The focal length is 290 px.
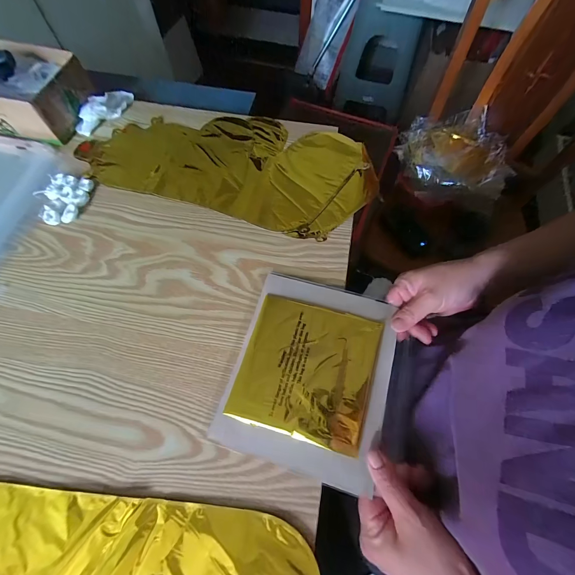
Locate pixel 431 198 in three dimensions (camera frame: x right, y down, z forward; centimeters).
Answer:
(37.5, -23.3, 74.4)

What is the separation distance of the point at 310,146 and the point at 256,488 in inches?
18.19

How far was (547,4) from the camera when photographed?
661mm

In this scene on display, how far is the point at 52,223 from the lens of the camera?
397 millimetres

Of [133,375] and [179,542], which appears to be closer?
[179,542]

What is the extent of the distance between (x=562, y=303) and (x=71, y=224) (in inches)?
21.14

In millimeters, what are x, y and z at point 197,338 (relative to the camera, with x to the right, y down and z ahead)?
(-104, 60, 333)

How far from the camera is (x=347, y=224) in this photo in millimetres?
401

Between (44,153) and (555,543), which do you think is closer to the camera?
(555,543)

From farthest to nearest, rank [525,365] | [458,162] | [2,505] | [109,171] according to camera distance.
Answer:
[458,162] → [109,171] → [2,505] → [525,365]

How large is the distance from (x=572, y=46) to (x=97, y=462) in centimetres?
123.4

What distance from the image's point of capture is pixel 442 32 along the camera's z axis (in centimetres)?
140.0

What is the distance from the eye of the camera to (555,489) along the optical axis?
15.4cm

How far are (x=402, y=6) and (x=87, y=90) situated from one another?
5.091 feet

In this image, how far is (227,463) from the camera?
0.920 feet

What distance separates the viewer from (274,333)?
324 millimetres

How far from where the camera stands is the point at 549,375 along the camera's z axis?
17.8 centimetres

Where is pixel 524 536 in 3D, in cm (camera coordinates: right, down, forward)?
(12.6, 13.3, 15.2)

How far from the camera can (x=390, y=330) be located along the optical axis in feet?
1.047

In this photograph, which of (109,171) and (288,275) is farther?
(109,171)

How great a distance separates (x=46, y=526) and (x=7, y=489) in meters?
0.054

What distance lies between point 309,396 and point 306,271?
15.3 centimetres

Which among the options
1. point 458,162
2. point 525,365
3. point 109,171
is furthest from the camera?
point 458,162
